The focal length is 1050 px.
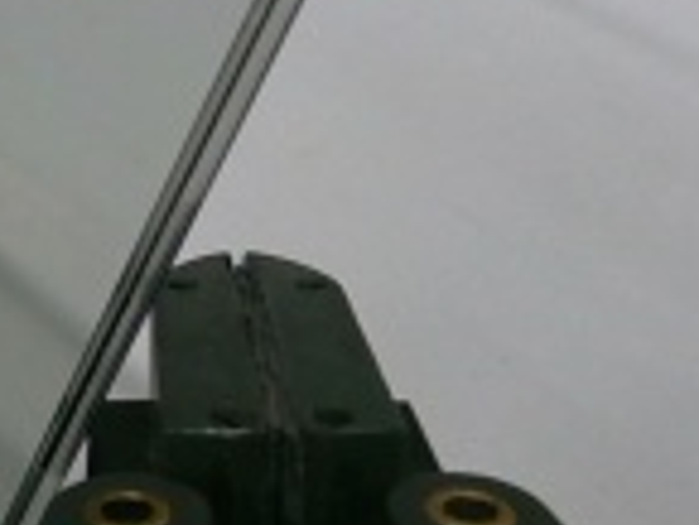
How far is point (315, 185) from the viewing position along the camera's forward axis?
195 mm

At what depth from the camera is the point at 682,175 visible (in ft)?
0.662

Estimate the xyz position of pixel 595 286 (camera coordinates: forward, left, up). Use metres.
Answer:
(0.186, -0.040, -0.004)

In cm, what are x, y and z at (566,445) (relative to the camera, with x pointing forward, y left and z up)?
(16.8, -3.2, -2.8)

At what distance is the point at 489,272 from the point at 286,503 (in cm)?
11.8

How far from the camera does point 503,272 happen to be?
0.187 metres

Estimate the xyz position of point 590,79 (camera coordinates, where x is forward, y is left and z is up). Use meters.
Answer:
(0.216, -0.045, 0.035)

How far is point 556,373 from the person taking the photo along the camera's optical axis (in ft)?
0.576

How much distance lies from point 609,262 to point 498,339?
26 millimetres

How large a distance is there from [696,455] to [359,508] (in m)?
0.109

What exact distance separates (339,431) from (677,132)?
0.499ft

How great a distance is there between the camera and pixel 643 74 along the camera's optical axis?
217mm

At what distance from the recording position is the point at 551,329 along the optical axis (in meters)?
0.180

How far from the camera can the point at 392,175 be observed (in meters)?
0.198

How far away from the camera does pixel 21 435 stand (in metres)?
0.160

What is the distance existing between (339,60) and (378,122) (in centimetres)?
1.8

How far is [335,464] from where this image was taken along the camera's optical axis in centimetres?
7.3

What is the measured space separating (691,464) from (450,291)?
45mm
